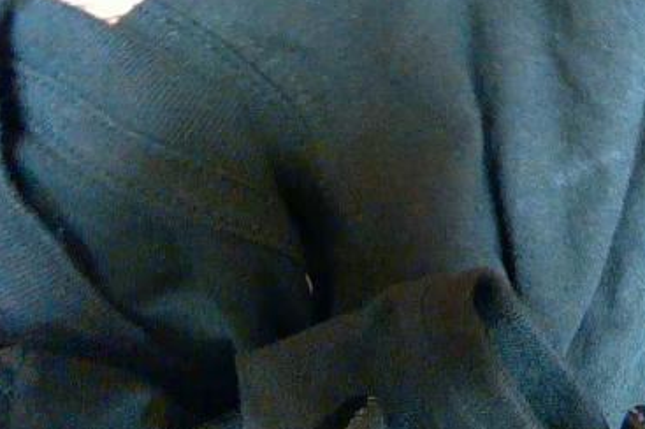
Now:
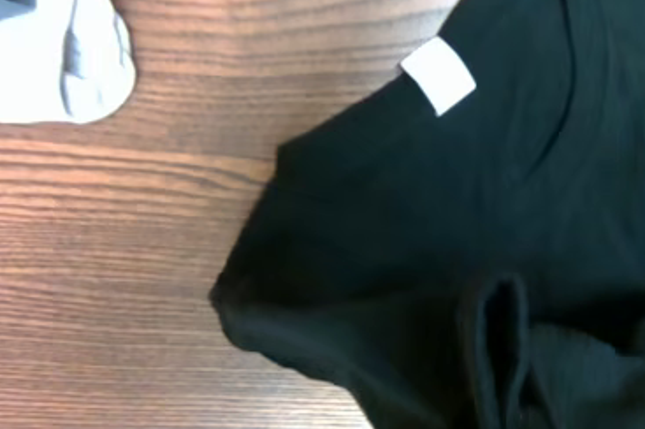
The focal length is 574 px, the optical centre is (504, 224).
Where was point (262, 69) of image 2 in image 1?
out of view
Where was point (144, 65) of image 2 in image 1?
out of view
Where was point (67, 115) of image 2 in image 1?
out of view
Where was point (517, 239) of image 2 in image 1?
out of view
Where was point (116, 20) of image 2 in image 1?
out of view
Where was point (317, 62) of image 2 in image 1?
out of view
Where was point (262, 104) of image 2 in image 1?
out of view
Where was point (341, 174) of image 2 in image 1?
out of view
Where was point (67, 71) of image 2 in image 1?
out of view
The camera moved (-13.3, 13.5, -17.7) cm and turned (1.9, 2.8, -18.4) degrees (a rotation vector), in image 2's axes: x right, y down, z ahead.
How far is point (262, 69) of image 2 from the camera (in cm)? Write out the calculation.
Same point in image 1: out of view, so can't triangulate
Estimated depth ~ 29.5 cm
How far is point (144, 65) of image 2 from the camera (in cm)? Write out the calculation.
Same point in image 1: out of view, so can't triangulate
Estimated depth ~ 28.4 cm
